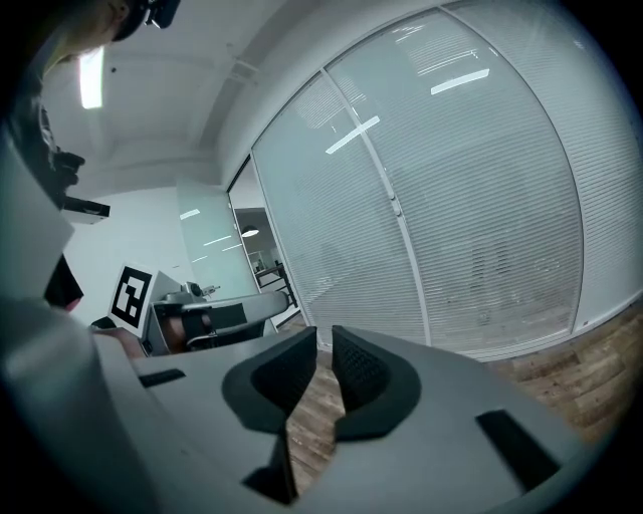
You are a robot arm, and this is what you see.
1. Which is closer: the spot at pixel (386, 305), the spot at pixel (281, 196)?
the spot at pixel (386, 305)
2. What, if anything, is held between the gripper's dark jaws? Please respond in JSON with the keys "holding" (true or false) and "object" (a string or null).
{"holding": false, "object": null}
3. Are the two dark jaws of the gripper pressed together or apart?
The two jaws are apart, with a gap between them.
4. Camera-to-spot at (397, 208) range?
784 millimetres
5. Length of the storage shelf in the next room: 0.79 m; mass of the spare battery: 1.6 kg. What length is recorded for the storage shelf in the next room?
0.79 m
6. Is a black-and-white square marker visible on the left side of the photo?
Yes, it is.
